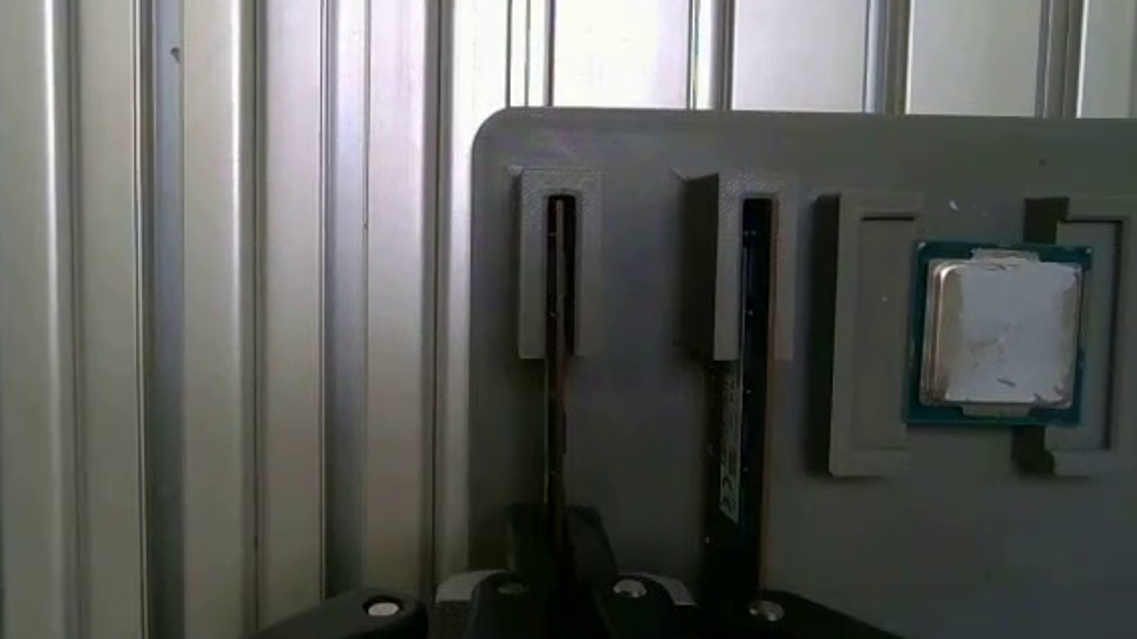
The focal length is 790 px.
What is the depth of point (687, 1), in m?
0.17
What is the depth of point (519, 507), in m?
0.17
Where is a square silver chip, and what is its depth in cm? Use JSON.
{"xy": [1001, 313], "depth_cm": 15.7}
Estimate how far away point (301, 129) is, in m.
0.17
